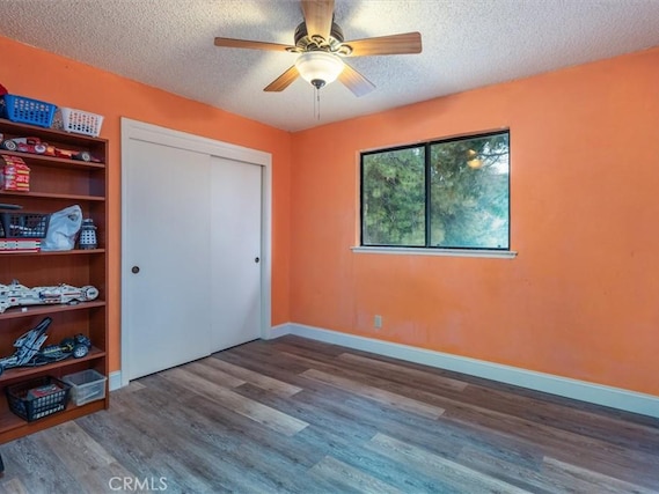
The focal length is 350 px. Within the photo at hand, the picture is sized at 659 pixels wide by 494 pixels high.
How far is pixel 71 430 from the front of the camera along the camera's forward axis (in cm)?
216

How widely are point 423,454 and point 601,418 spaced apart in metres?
1.32

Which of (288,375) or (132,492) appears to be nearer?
(132,492)

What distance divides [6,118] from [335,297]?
3.03 metres

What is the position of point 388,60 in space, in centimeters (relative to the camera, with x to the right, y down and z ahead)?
(42, -133, 249)

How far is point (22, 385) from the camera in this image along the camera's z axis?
233cm

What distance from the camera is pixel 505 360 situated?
287 cm

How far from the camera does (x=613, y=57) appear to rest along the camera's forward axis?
94.4 inches

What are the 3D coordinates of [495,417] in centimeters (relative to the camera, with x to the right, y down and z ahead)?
(111, 114, 232)

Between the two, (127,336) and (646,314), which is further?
(127,336)

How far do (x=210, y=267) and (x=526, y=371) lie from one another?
2.98 meters

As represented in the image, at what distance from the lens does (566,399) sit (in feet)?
8.36

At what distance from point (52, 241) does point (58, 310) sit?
446 mm

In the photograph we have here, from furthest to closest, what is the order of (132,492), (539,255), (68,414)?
(539,255) > (68,414) > (132,492)

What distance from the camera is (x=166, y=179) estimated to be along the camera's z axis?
3125mm

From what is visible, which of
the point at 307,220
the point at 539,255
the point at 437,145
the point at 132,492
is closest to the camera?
the point at 132,492

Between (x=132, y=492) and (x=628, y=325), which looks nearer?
(x=132, y=492)

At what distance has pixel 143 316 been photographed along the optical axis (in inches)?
118

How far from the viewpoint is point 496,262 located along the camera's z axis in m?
2.89

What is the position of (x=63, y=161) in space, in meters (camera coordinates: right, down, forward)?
(-1.72, -0.55, 2.28)

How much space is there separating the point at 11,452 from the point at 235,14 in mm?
2757

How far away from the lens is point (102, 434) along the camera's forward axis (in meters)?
2.13

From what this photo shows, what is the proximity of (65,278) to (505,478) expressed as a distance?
301cm
